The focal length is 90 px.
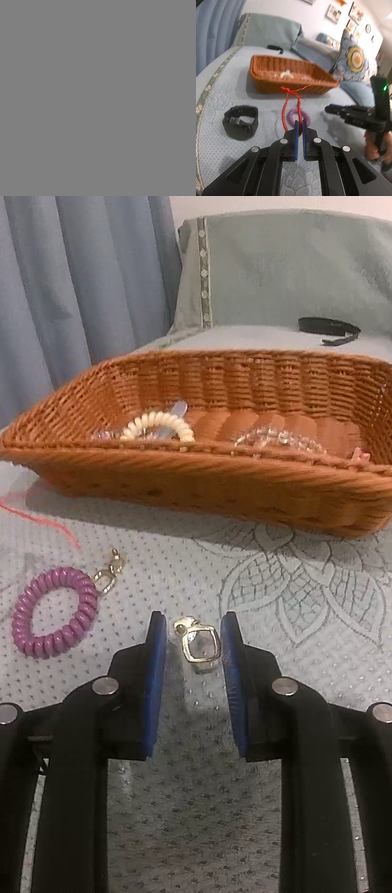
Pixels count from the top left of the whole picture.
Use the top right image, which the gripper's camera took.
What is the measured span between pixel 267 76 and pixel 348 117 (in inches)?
7.13

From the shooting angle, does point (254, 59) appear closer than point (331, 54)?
Yes

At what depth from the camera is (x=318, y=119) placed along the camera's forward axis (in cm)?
22.2

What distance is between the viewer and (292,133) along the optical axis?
93 millimetres

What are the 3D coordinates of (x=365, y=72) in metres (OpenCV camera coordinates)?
(0.519, -0.195, 0.517)

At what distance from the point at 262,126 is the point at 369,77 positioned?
0.821m

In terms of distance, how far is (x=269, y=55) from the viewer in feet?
1.051

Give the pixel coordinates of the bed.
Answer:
[225, 150]

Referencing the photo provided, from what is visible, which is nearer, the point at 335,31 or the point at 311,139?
the point at 311,139

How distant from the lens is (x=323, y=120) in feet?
0.727

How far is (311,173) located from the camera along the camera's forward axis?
0.114m

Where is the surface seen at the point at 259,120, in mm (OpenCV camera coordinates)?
(-70, 44, 173)

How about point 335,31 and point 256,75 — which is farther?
point 335,31

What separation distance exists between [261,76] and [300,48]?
91.6 cm

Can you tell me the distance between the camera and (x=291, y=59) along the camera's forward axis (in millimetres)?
360

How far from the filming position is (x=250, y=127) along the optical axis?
0.121 meters

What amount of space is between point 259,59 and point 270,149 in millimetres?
321

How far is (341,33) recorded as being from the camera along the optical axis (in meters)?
1.321
